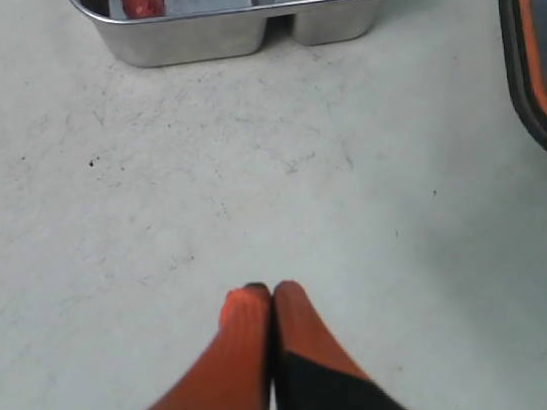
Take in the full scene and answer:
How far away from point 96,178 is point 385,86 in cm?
20.6

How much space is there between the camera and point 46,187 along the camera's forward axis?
30.6 cm

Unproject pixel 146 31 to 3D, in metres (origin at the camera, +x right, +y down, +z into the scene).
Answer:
(-0.075, -0.103, 0.291)

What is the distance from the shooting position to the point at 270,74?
344mm

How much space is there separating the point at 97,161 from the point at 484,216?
0.825 feet

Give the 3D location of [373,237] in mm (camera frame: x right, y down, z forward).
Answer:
(63, 21, 314)

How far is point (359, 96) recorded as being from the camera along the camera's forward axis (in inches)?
13.57

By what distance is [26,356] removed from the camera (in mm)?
276

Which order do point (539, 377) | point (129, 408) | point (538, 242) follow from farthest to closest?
1. point (538, 242)
2. point (539, 377)
3. point (129, 408)

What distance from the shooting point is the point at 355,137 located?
33.5 cm

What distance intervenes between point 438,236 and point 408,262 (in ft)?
0.09

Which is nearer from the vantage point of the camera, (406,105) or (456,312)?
(456,312)

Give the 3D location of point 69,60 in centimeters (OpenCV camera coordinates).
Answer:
(-13.9, -9.9, 33.5)

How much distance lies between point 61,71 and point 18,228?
0.361 ft

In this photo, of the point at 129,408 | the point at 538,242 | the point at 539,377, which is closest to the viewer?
the point at 129,408

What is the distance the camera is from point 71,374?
10.83 inches

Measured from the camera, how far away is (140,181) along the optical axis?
31.3cm

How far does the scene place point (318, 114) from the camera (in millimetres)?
338

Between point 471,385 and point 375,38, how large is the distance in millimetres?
239

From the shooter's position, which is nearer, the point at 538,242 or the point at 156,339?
the point at 156,339

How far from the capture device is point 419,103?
1.138 ft

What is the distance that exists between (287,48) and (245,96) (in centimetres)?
4.9
